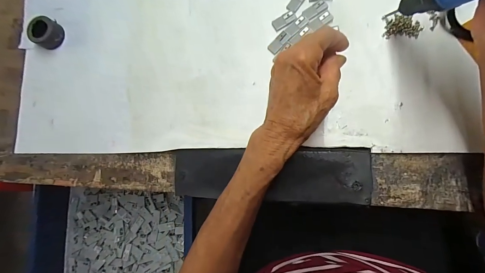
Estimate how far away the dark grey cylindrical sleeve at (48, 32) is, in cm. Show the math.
Opposite edges: (28, 24), (63, 41)
True span ~ 5.2 cm
Span in pixels = sqrt((63 - 28)**2 + (41 - 24)**2) = 39 px
Focal length ~ 240 px
Distance = focal length * true span / span in pixels = 240 * 5.2 / 39 = 32.0 cm
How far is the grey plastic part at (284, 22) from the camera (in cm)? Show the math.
Opposite edges: (273, 27), (294, 13)
True span ~ 3.0 cm
Span in pixels = sqrt((294 - 273)**2 + (27 - 13)**2) = 25 px
Distance = focal length * true span / span in pixels = 240 * 3.0 / 25 = 28.8 cm
